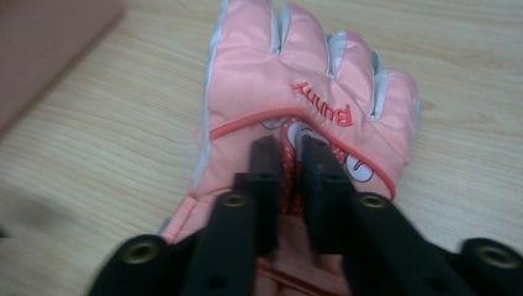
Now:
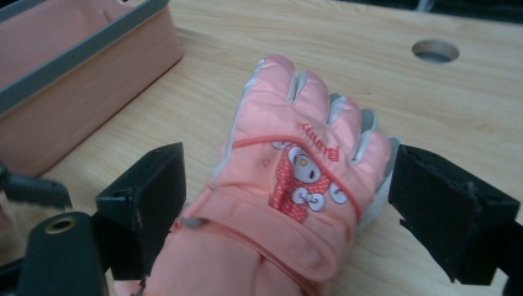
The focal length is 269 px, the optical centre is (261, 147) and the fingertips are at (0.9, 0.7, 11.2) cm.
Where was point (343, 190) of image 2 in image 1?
[365, 162]
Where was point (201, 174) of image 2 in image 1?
[174, 154]
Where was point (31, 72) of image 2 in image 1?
out of view
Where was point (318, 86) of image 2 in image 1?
[309, 23]
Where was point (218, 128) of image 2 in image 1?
[188, 96]
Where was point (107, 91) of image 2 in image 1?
[27, 61]
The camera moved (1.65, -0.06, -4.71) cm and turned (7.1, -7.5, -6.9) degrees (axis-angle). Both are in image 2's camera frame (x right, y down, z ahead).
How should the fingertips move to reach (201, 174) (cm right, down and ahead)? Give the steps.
Match in image 1: (174, 154)
Lens distortion: small
Corrected for the turn = (174, 154) rotated by (-7.1, 7.5, 6.9) degrees = (209, 179)
Parallax in x = 209 - 201 = 8 px, too small to triangulate
Depth: about 24.8 cm
Right of the camera = (x - centre x) * depth / focal length = (201 - 261) * 24.8 / 269 = -5.5 cm
Down from the camera = (y - centre y) * depth / focal length = (174 - 147) * 24.8 / 269 = 2.5 cm
Offset = (right, down, depth) - fingertips = (-5.5, 2.5, 24.8) - (0.9, 0.7, 11.2) = (-6.4, 1.8, 13.6) cm
Between the fingers? no
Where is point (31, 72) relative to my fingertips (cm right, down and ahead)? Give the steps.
Match in image 1: out of view, so can't triangulate
Depth: about 22.8 cm
Right of the camera: about -19.7 cm
Down from the camera: about -6.5 cm
Offset = (right, down, depth) - fingertips = (-19.7, -6.5, 22.8) - (0.9, 0.7, 11.2) = (-20.6, -7.2, 11.6) cm
Between the fingers? no
